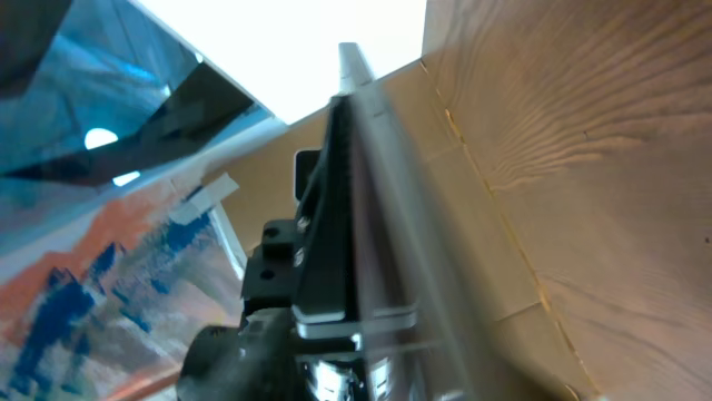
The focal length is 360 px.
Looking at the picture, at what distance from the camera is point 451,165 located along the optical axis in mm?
810

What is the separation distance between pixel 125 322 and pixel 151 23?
736 mm

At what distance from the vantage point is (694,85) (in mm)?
223

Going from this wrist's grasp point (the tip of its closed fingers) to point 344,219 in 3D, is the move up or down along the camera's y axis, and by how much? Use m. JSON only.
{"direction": "up", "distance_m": 0.027}

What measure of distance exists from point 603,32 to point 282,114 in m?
0.64

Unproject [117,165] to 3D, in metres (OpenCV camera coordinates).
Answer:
(-0.528, -0.075, 0.804)

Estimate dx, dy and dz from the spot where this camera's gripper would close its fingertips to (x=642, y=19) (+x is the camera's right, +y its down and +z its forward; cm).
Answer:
(19.1, -15.3, 14.1)

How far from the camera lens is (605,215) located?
38.7 cm

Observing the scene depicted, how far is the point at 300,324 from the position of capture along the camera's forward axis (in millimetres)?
130

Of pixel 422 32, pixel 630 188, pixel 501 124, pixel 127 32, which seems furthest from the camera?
pixel 422 32

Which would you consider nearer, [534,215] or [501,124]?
[501,124]

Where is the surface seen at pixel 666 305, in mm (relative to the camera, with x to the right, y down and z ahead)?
(313, 106, 356)

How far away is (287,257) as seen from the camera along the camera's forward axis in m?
0.17

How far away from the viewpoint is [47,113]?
55.5 cm

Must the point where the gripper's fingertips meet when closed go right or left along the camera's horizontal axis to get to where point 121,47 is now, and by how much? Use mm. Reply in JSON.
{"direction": "left", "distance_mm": 315}

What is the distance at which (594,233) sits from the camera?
429 millimetres

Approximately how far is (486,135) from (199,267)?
2.327 ft

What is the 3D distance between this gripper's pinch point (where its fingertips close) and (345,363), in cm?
7.0

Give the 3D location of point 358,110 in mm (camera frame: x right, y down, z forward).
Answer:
(2, -28, 114)

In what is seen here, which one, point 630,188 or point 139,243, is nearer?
point 630,188

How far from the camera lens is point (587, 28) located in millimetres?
285

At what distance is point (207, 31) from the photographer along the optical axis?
1.543 feet

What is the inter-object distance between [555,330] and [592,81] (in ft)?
2.11

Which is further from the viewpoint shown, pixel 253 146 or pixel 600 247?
pixel 253 146

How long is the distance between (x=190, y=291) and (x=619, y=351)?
85.4cm

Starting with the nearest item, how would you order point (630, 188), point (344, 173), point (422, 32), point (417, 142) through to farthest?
point (344, 173), point (630, 188), point (422, 32), point (417, 142)

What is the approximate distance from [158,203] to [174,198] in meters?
0.04
